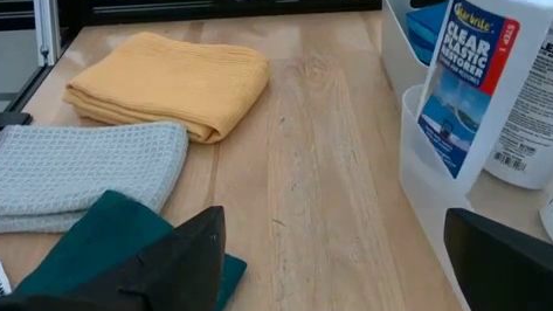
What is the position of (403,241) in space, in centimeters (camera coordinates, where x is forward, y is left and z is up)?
(28.3, -9.8, -6.6)

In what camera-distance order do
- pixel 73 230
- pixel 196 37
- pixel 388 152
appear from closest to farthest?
pixel 73 230
pixel 388 152
pixel 196 37

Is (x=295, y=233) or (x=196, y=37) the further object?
(x=196, y=37)

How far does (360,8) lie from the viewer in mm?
572

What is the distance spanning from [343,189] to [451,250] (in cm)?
22.7

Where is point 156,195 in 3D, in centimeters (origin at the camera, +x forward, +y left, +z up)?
(30.8, 9.5, -3.2)

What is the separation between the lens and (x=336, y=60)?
479 mm

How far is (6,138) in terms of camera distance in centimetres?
36.8

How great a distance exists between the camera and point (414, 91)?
0.29 metres

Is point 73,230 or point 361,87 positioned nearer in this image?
point 73,230

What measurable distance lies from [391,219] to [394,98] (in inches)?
6.51

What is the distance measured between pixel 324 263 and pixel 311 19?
1.322 feet

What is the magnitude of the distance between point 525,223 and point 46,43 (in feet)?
1.92

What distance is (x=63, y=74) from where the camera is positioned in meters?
0.50

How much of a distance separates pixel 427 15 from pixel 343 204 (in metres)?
0.24

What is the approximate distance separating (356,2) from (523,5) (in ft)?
1.36

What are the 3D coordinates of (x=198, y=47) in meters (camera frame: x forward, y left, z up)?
(0.461, 0.092, 0.129)

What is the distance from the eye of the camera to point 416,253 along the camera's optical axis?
0.28 m

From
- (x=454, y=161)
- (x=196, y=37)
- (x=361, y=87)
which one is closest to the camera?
(x=454, y=161)

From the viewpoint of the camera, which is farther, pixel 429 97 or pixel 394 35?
pixel 394 35

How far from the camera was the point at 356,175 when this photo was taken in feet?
1.10

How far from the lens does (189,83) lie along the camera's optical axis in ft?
1.35

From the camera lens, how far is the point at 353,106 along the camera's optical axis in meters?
0.41
